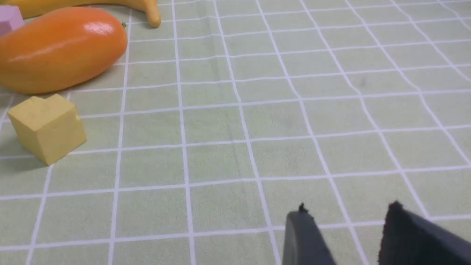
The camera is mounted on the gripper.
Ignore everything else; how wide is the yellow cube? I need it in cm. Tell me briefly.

5.0 cm or so.

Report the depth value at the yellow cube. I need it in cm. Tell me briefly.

29.2 cm, roughly.

